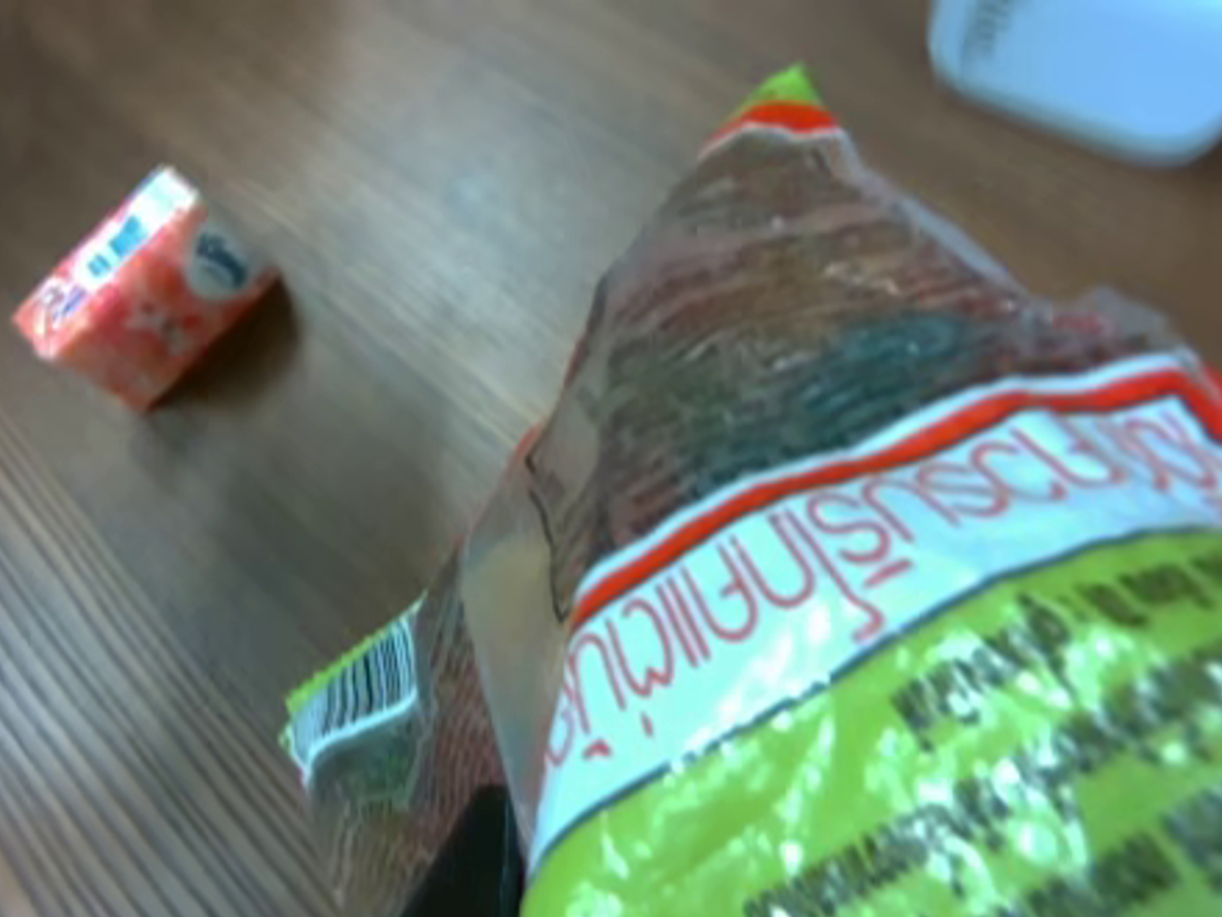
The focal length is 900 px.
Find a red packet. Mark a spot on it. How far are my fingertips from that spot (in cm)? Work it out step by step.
Where the fingertips would meet: pixel (553, 828), depth ≈ 9.5 cm
Red packet: pixel (159, 279), depth ≈ 29.7 cm
Forward = object depth − fingertip depth = 29.7 − 9.5 = 20.2 cm
Right of the fingertips ≈ -13.1 cm
Down from the fingertips ≈ -10.7 cm
Total distance = √(forward² + right² + down²) = √(20.2² + (-13.1)² + (-10.7)²) = 26.3 cm
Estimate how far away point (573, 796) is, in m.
0.066
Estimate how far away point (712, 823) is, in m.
0.061
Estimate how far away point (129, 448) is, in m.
0.335
